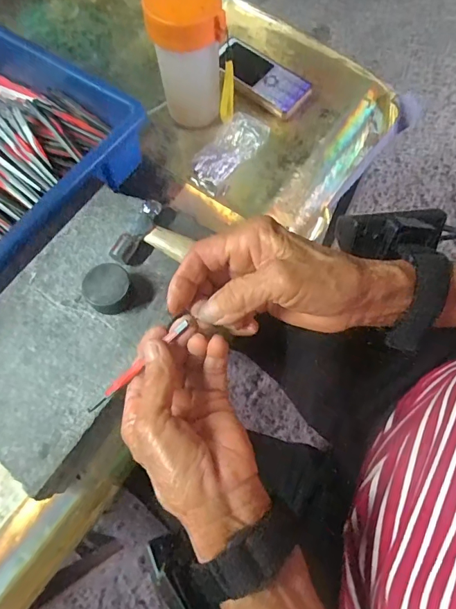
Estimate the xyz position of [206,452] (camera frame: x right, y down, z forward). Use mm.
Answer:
(-12, 79, 223)

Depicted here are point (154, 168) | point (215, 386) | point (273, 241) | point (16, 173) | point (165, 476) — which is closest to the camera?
point (165, 476)

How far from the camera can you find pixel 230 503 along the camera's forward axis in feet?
0.708

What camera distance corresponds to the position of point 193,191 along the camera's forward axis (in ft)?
1.479

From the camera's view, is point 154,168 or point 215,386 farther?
point 154,168

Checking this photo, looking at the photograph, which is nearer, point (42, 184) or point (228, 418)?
point (228, 418)

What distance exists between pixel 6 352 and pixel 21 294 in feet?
0.165

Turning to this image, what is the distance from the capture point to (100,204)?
0.380 metres

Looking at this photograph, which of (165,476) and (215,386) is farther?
(215,386)

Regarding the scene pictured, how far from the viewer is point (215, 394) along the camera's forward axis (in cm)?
26.9

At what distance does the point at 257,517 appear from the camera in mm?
218

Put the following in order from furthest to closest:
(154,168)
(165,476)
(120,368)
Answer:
1. (154,168)
2. (120,368)
3. (165,476)

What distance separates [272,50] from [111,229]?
327mm

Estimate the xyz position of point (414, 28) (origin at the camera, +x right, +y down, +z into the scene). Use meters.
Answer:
(0.581, -0.860, 1.295)

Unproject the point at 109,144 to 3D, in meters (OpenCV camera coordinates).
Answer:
(-0.112, -0.152, 0.396)

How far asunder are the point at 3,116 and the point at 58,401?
0.286m

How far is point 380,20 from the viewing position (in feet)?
4.310

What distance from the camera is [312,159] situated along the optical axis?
46.5 centimetres

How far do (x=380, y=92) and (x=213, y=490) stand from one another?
1.614 feet

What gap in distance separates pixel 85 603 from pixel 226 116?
0.847m

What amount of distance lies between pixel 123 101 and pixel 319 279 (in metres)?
0.298

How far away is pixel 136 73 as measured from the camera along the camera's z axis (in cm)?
50.1

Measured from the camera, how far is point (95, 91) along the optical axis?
0.415 metres
